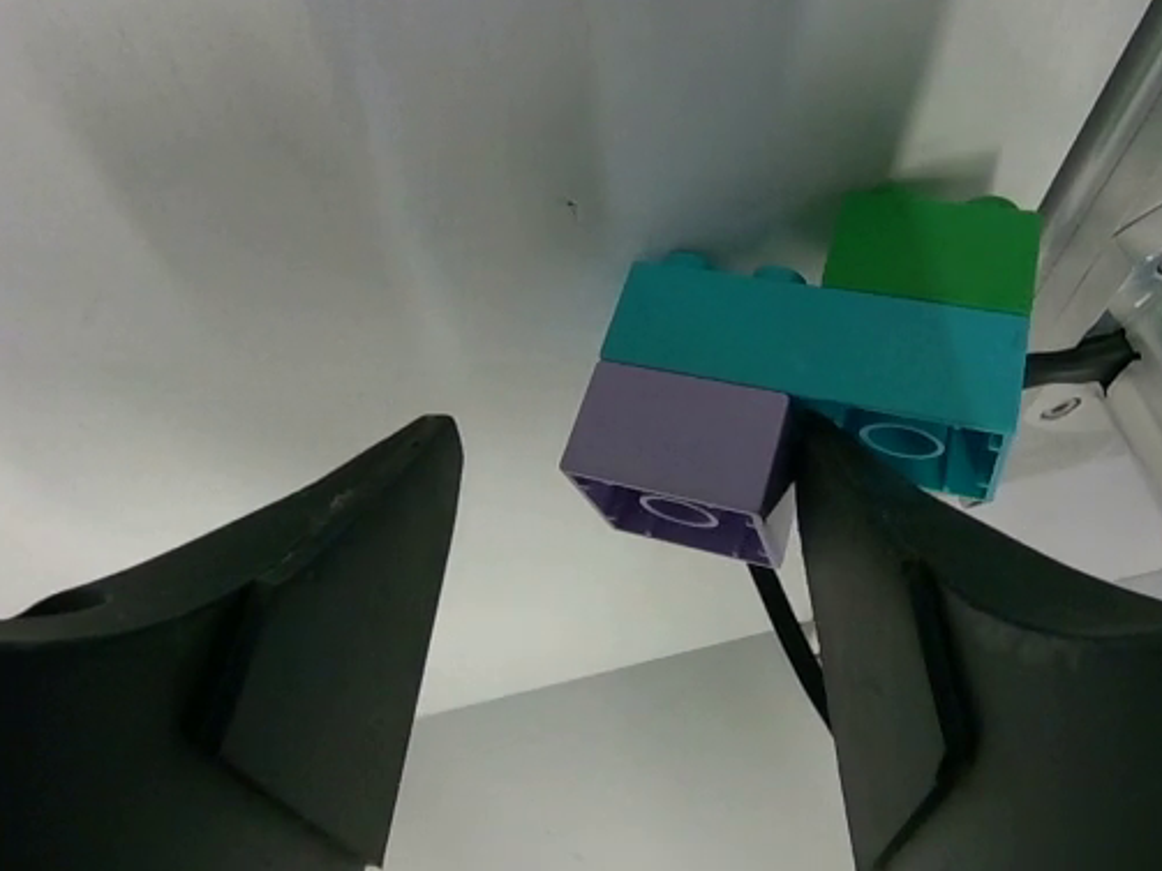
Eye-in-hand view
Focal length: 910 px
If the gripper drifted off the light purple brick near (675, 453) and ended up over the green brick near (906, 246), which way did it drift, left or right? Right
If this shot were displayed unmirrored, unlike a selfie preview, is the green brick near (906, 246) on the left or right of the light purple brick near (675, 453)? Right
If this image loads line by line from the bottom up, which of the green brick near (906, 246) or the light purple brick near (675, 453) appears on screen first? The light purple brick
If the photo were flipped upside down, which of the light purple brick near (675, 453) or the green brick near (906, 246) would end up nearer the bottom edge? The green brick
